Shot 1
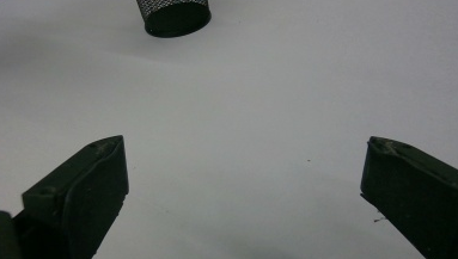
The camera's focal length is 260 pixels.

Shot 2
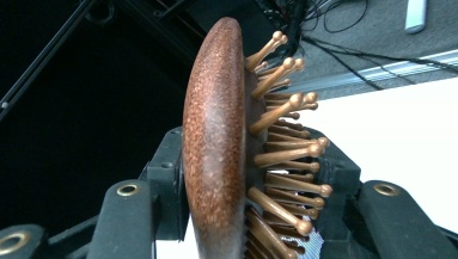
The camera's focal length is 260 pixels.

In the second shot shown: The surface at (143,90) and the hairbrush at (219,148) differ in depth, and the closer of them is the hairbrush at (219,148).
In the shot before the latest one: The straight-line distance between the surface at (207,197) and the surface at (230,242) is 3.0cm.
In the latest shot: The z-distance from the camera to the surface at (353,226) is 7.4cm.
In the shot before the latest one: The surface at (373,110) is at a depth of 18.6cm.
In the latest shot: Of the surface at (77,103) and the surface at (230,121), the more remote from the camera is the surface at (77,103).
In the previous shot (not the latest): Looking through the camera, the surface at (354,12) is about 28.8cm away.
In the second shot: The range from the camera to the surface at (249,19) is 152.5cm.
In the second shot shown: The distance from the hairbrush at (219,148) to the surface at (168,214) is 3.0cm.
